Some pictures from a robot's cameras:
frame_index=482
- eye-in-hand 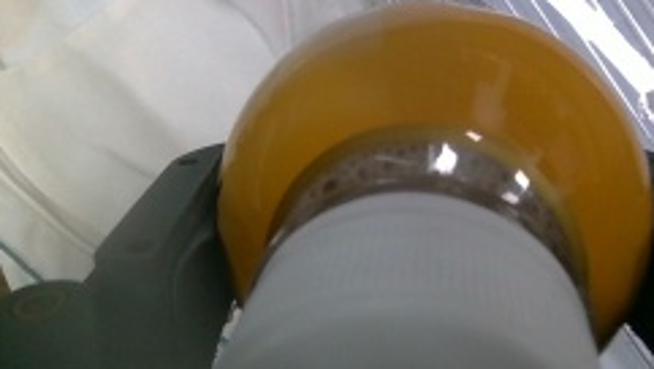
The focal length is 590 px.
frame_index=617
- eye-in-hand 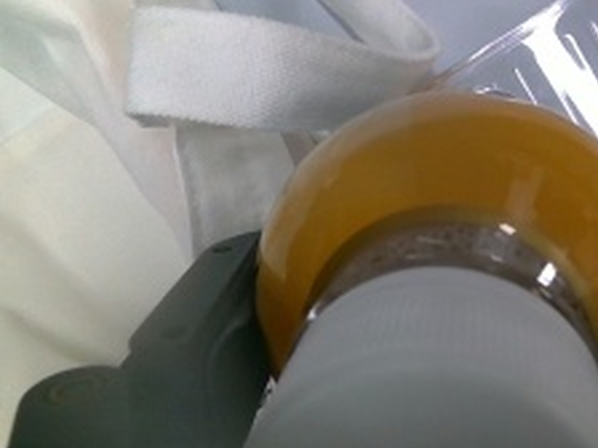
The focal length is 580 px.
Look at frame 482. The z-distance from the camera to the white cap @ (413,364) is 5.2 cm.
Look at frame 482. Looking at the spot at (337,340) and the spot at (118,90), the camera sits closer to the spot at (337,340).
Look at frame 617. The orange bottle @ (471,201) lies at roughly 7.3 cm from the camera.
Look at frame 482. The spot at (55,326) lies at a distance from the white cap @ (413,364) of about 3.9 cm.
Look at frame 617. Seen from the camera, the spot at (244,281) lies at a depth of 9.3 cm.
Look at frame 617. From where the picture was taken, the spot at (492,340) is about 5.3 cm away.
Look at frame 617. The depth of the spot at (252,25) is 12.7 cm.
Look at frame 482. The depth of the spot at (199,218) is 8.7 cm.
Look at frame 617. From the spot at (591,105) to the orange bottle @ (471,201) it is 17.3 cm.
